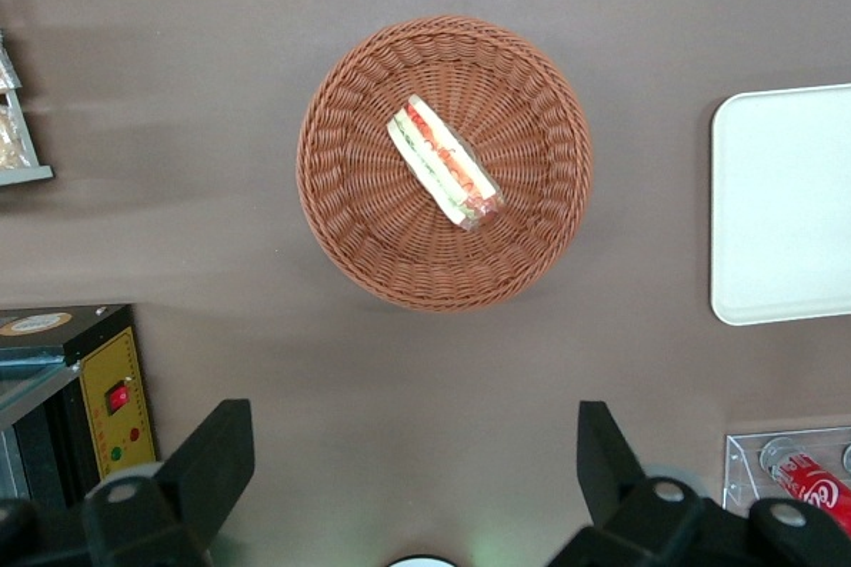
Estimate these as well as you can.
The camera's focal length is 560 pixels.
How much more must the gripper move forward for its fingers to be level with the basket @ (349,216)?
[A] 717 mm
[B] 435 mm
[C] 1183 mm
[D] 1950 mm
B
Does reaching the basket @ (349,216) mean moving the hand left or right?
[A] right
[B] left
B
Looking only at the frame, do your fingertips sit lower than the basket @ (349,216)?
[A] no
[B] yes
B
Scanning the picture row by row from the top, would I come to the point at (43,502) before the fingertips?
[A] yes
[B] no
B
